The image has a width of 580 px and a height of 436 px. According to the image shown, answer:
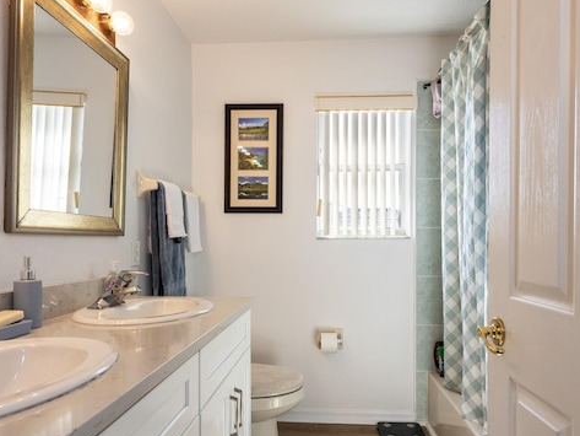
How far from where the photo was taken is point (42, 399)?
521 millimetres

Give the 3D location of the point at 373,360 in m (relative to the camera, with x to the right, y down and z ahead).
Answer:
(0.52, 0.89, 2.15)

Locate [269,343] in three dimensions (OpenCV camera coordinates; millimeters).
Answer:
(-127, 795, 2223)

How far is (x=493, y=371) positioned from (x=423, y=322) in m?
1.36

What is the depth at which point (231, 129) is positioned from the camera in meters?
2.31

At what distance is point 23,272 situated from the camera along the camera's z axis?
1.00 m

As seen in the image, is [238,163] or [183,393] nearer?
[183,393]

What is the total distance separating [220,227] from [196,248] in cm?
33

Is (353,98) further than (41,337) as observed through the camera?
Yes

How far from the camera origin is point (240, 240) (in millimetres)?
2285

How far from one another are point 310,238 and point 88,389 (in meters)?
1.73

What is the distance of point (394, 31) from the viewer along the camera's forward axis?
2.13m

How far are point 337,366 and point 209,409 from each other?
1329mm

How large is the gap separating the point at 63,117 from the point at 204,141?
1.15 meters

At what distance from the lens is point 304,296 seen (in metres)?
2.22

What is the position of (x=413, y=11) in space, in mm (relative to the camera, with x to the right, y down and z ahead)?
(680, -1120, 1935)

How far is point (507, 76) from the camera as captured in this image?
78 centimetres

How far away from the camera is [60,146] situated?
1.20 meters

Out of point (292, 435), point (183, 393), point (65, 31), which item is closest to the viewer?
point (183, 393)

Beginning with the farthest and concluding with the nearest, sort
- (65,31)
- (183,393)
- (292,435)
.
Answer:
(292,435) > (65,31) > (183,393)

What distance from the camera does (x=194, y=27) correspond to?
2176 millimetres

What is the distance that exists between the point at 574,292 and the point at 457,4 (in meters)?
1.86

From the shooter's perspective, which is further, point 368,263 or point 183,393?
point 368,263
